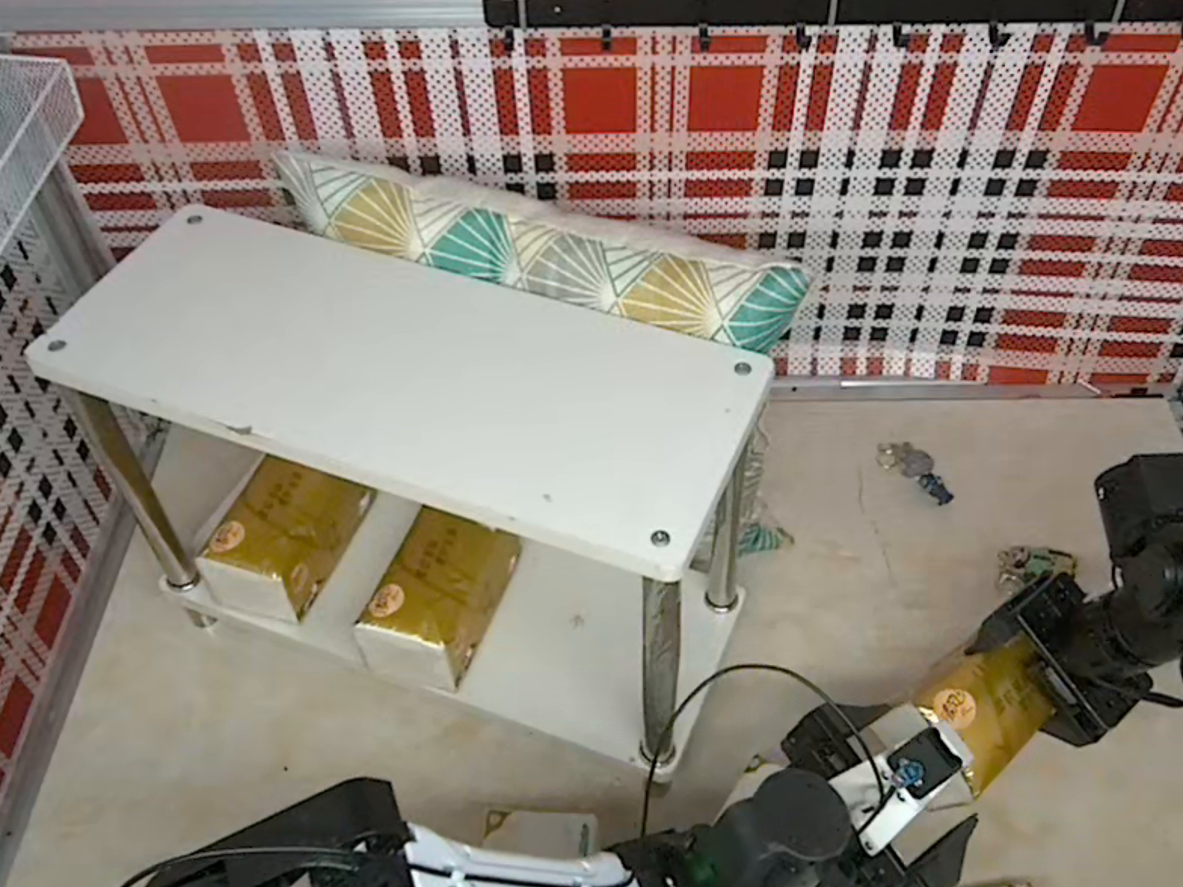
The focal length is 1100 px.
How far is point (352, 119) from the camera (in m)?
1.026
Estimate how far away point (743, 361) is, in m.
0.773
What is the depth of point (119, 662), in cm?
103.1
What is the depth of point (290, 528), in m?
0.946
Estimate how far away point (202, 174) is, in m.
1.068
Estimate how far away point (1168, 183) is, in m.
1.087
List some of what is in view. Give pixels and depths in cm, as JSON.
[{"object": "geometric patterned pillow", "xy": [728, 299], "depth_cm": 78.3}, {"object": "white two-tier shelf", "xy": [530, 506], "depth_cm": 69.4}]
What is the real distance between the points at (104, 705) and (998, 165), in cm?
97.9
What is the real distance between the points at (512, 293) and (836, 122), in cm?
40.1
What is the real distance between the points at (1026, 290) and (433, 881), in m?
0.959
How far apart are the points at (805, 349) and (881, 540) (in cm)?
27.4
